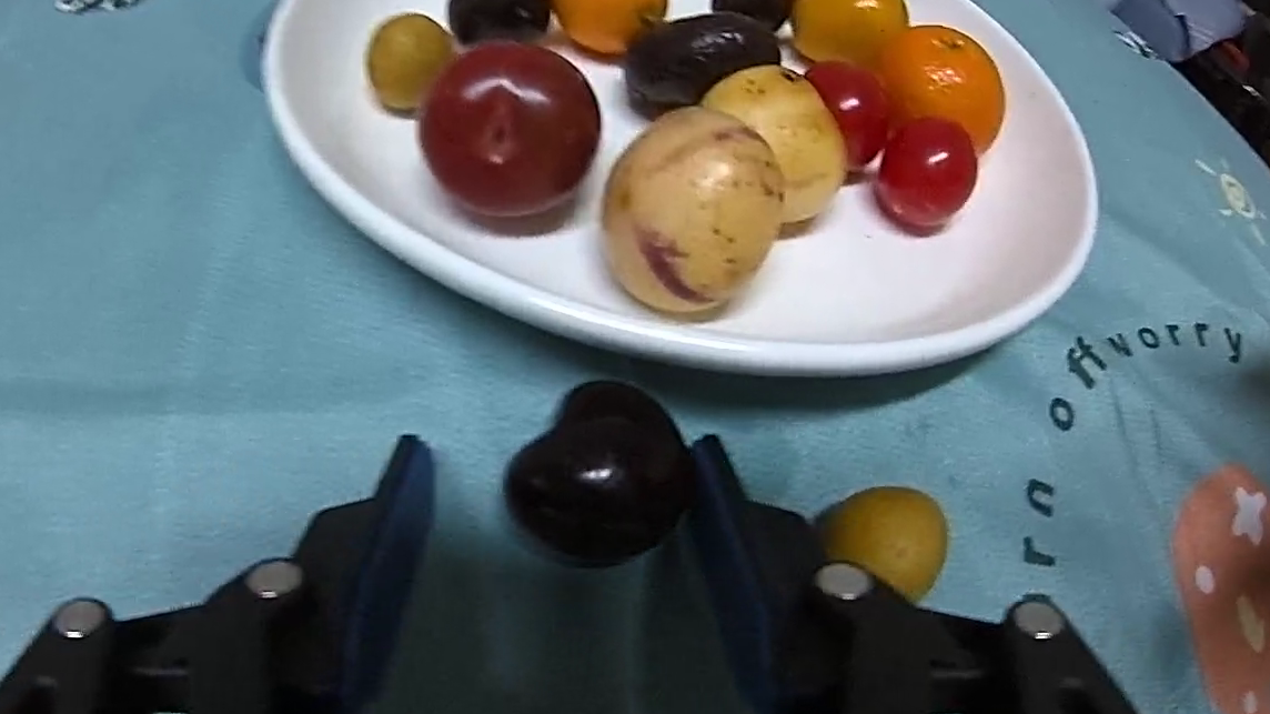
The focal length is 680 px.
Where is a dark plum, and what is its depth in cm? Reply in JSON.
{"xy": [600, 489], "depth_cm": 10.1}
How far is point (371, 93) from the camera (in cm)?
19.1
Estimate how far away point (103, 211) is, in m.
0.167
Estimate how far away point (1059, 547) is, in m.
0.116
